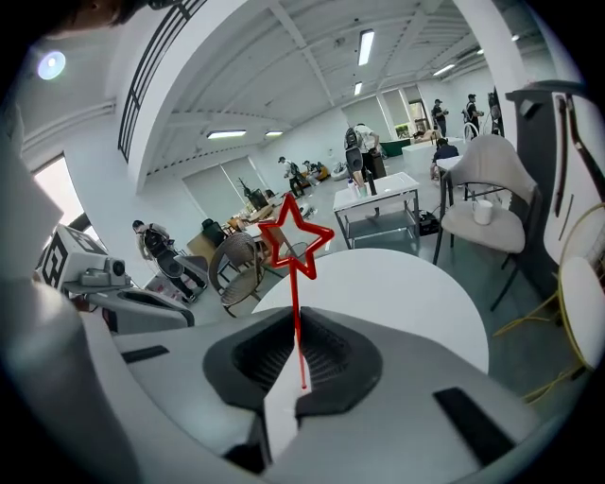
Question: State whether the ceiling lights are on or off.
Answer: On

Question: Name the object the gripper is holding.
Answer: A red star-shaped stick

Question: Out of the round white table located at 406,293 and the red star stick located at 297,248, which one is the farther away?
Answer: the red star stick

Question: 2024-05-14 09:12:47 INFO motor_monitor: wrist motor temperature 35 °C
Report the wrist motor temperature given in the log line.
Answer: 35 °C

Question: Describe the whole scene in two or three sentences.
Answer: This is a fisheye view of a large, bright room with white walls and long ceiling lights. A gripper is in the foreground near a round white table, with chairs and other tables around it. Several people are standing or working farther back in the room.

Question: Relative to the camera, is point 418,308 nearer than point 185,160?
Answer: yes

